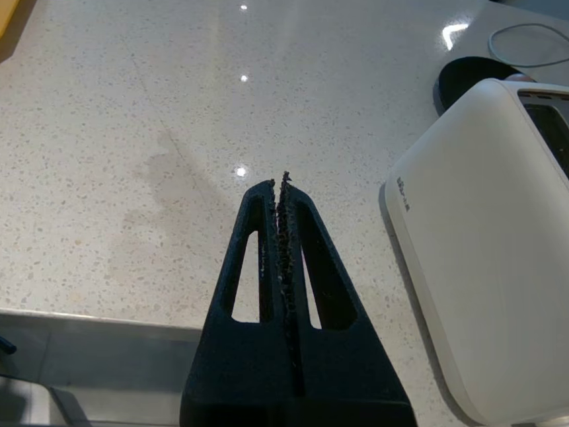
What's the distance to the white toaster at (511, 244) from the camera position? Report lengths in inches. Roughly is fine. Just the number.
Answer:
12
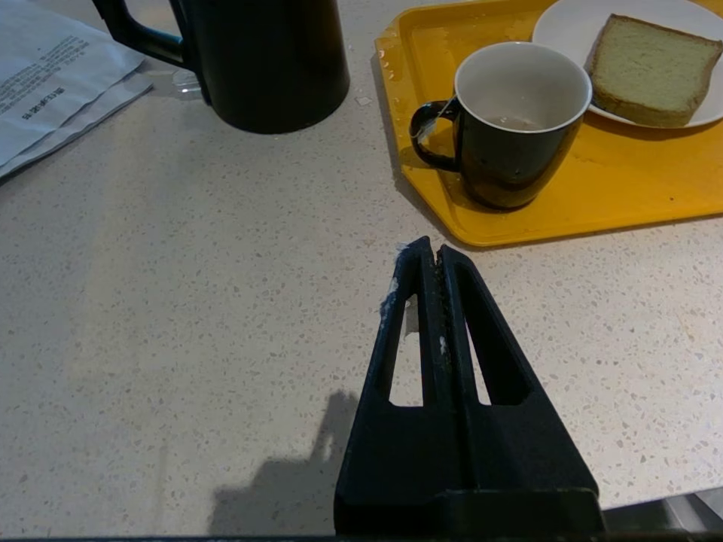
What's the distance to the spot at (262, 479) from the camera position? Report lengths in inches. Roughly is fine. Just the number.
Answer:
12
